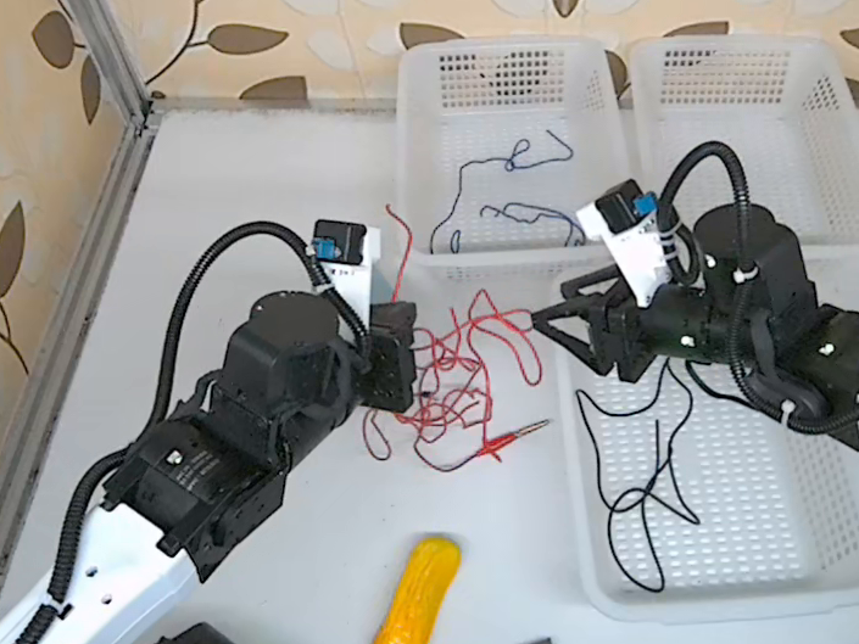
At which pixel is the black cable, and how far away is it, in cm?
(662, 454), 90.6 cm
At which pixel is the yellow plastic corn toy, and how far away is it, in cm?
(428, 580), 80.3 cm
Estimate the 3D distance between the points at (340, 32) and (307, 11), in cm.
4.9
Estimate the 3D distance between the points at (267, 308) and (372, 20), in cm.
66.9
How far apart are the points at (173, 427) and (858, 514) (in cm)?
57.7
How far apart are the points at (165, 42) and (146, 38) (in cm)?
2.4
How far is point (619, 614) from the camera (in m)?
0.724
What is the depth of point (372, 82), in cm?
123.2
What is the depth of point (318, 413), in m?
0.590
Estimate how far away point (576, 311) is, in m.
0.699
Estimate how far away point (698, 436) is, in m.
0.926
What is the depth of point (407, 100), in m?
1.097
